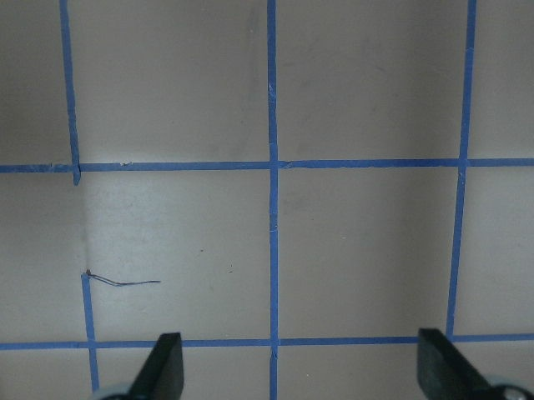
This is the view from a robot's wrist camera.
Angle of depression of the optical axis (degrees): 80°
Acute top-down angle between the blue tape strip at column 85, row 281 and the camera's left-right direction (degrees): 89°
